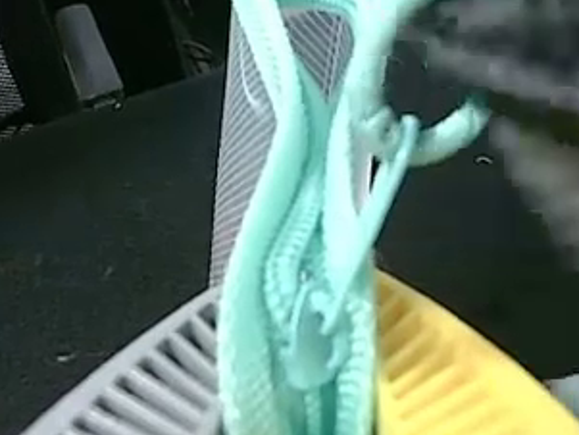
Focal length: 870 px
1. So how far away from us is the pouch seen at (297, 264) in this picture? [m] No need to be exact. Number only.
0.11
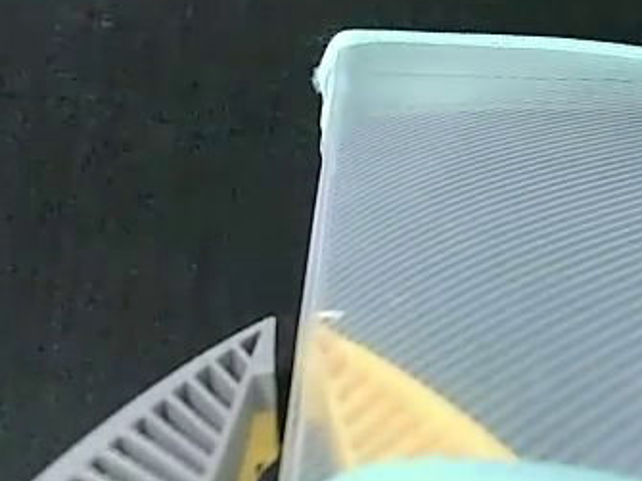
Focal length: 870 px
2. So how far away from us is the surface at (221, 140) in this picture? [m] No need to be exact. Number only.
0.24
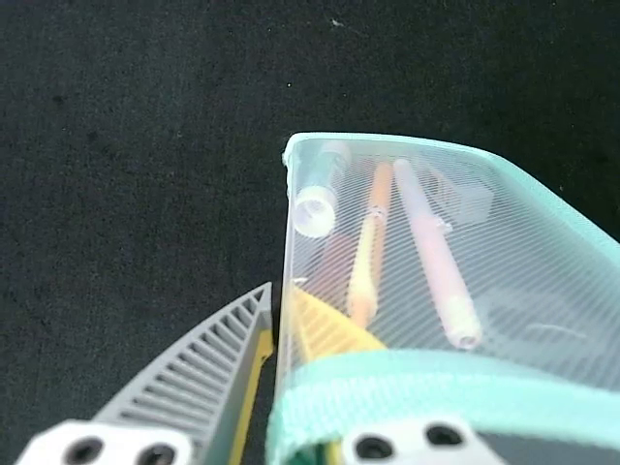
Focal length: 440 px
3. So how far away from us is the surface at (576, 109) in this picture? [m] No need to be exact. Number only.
0.23
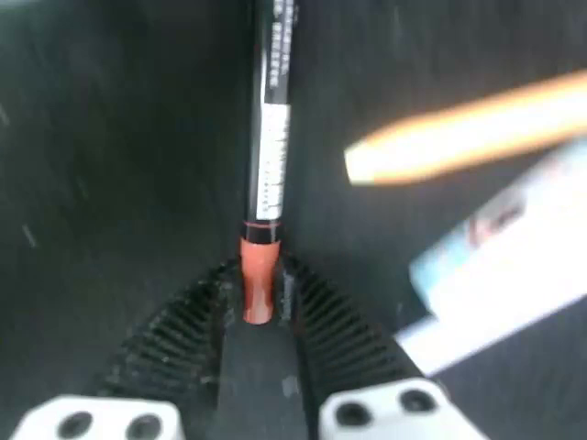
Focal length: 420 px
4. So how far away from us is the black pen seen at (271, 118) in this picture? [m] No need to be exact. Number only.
0.10
